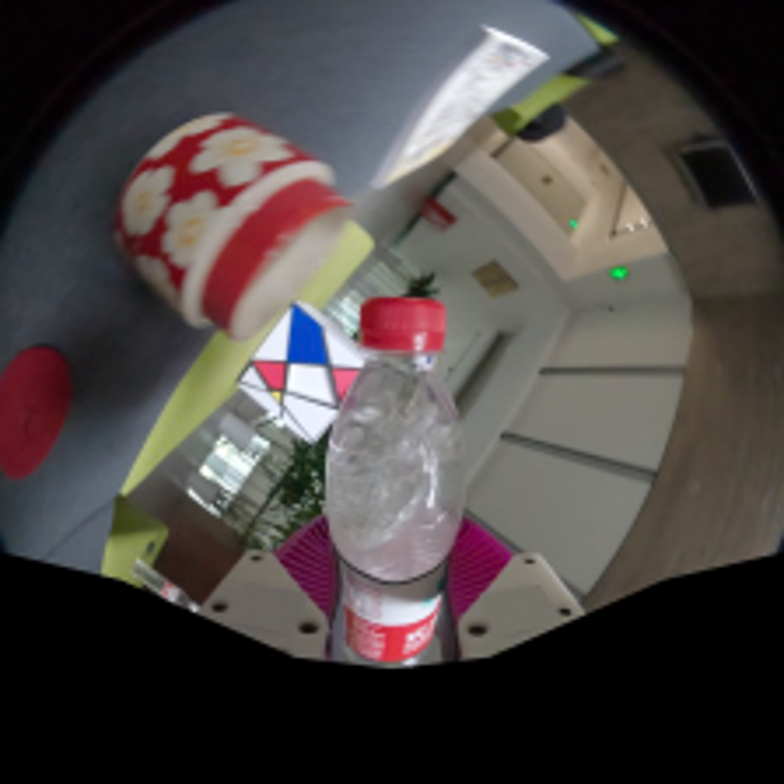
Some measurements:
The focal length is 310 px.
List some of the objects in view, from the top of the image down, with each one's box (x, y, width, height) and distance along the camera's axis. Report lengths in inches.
red floral cup: [116, 116, 234, 224], 2.9 in
green plant: [402, 273, 39, 25], 238.5 in
green plant: [245, 430, 84, 120], 133.2 in

